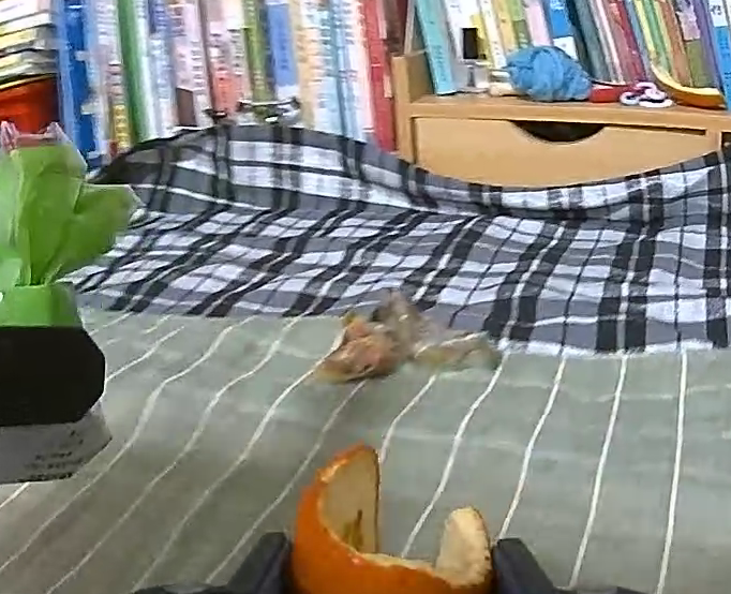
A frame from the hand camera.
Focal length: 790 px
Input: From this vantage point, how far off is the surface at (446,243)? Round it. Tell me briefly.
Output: Around 55 centimeters.
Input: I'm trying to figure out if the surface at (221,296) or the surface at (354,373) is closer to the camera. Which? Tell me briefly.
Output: the surface at (354,373)
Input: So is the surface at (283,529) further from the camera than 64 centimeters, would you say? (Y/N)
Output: N
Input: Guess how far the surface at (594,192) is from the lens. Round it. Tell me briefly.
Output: 57 centimeters or so.
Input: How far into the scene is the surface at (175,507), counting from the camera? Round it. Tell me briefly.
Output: Depth: 30 centimeters.
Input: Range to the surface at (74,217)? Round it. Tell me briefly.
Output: About 17 centimeters.
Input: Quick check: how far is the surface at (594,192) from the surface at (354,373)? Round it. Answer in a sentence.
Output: It comes to 29 centimeters.
